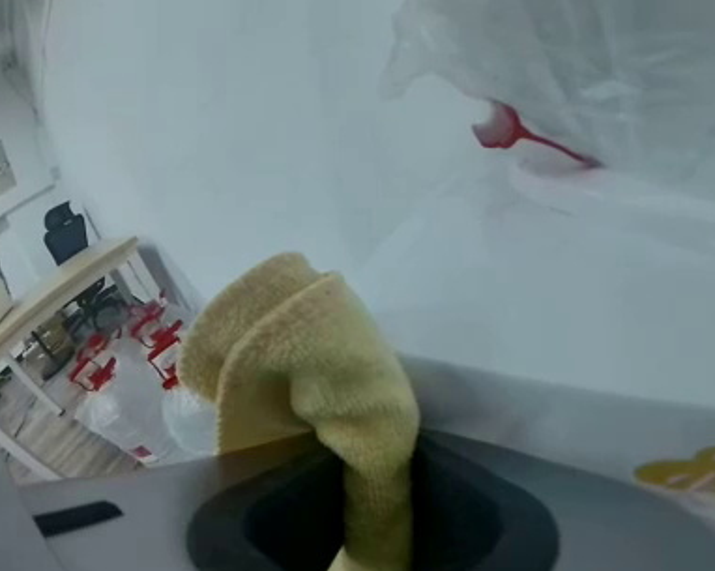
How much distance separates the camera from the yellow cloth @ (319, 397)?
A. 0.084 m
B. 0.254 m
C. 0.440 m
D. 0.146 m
A
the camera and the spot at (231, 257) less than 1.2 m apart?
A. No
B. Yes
B
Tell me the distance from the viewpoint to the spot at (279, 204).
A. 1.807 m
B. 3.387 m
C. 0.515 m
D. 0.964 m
C
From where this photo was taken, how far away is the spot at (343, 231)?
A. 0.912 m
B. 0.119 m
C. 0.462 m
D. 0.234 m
C
